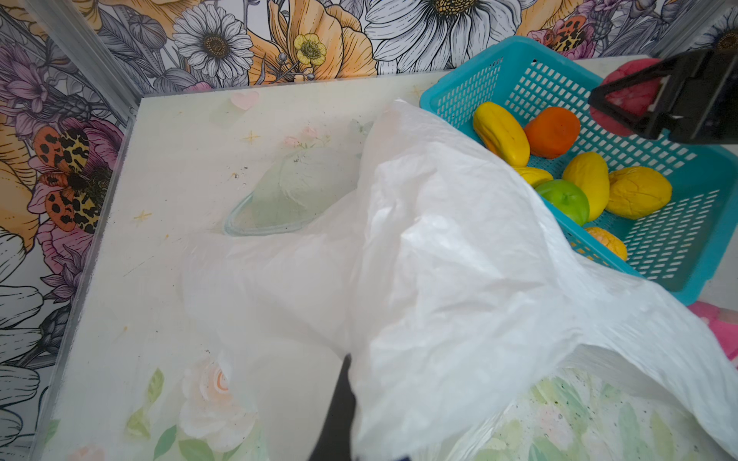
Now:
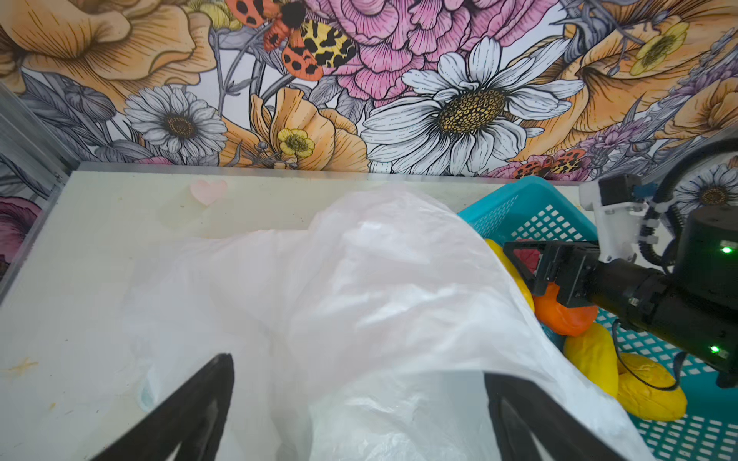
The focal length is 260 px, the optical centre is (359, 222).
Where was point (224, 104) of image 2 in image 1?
[248, 15]
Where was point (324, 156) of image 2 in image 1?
[336, 61]
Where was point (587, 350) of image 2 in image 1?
[580, 170]
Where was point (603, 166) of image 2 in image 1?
[608, 35]
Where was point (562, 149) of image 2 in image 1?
[560, 19]
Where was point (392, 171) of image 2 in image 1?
[398, 70]
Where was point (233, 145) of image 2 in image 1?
[259, 61]
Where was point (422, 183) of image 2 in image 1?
[426, 74]
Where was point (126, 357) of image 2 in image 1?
[208, 208]
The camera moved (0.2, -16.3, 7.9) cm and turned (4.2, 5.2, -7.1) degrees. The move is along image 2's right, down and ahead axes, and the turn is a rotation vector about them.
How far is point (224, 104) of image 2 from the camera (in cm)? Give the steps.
Same point in image 1: (248, 15)
Lens distortion: small, but non-square pixels can throw off triangulation
Depth by eye ≈ 36.6 cm
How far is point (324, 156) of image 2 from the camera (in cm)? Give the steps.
Same point in image 1: (336, 61)
Lens distortion: small, but non-square pixels can throw off triangulation
Depth by eye ≈ 46.4 cm
